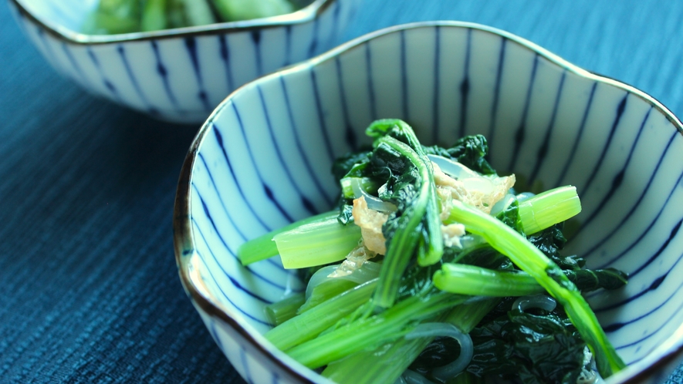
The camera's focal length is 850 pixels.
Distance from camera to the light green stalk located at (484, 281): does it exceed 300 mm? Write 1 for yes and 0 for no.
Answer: 0
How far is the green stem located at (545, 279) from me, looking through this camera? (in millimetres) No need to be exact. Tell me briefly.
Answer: I'd say 182 mm.
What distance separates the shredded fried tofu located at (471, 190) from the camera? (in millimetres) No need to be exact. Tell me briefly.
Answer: Depth: 203 mm.
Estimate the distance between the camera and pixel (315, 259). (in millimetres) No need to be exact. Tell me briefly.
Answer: The depth is 204 mm.
